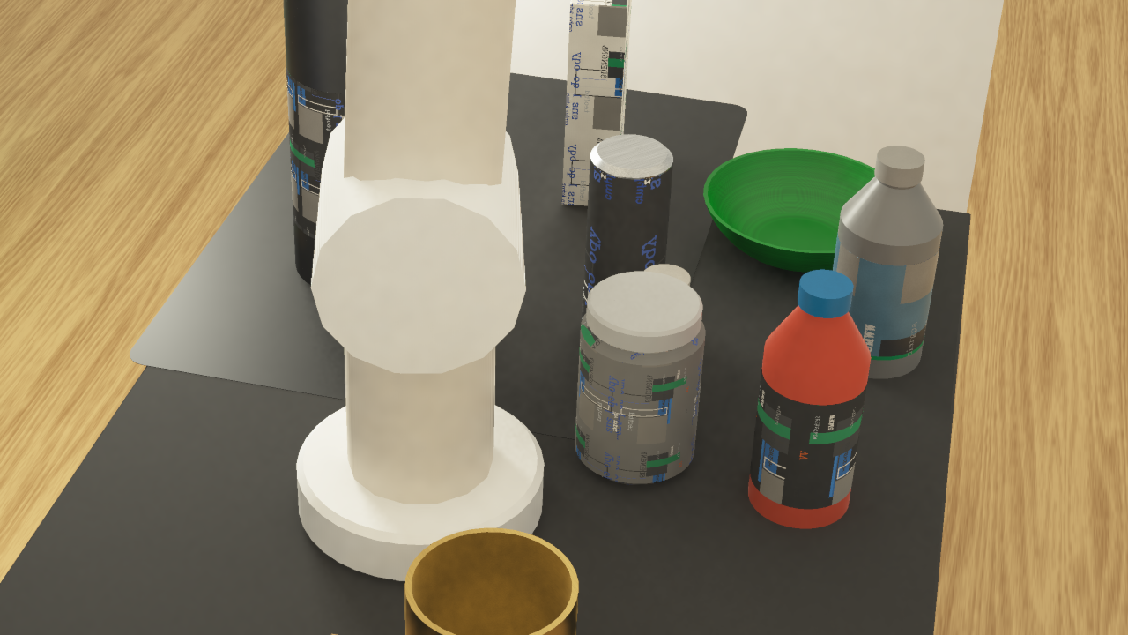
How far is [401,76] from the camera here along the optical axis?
3.198 feet

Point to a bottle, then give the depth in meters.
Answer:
[810,407], 1.125 meters

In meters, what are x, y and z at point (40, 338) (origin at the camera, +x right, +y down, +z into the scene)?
(-0.699, 0.028, 2.658)

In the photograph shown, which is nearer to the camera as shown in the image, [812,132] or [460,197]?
[460,197]

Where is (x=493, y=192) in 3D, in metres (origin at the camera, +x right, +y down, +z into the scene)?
(-0.037, -0.065, 1.029)

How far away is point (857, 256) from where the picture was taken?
1260mm

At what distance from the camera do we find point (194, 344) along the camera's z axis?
1.305m

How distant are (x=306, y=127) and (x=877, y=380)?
0.408 m

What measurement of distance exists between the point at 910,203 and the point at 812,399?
0.615 ft

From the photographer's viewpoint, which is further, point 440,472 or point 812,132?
point 812,132

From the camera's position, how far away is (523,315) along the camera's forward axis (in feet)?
4.421

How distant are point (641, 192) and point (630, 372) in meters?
0.153

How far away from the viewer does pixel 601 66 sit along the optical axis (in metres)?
1.402

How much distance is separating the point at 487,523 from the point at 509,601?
156mm

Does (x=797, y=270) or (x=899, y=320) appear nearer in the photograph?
(x=899, y=320)

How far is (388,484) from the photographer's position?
112.2 cm

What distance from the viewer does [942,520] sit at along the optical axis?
1.187m

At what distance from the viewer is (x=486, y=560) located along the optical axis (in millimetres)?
948
